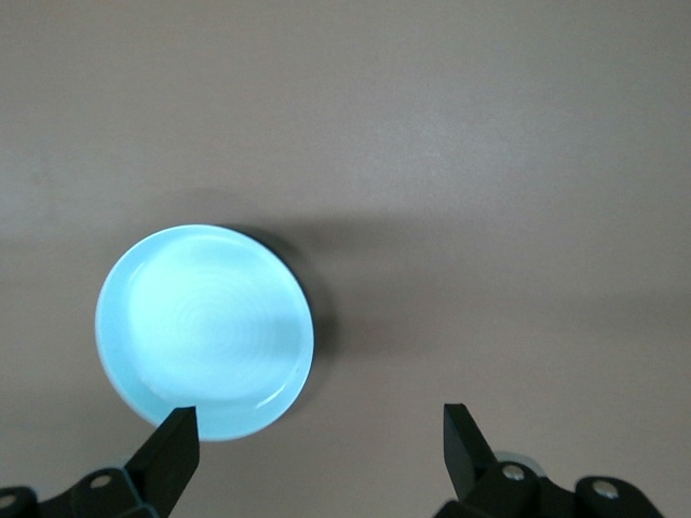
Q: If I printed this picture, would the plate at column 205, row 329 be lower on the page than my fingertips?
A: No
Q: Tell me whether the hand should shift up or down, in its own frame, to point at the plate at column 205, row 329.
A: Down
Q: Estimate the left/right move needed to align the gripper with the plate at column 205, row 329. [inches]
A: Left by 4.5 inches
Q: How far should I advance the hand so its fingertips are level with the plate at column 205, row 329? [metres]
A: About 0.204 metres
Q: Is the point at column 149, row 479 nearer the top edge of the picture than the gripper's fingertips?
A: No
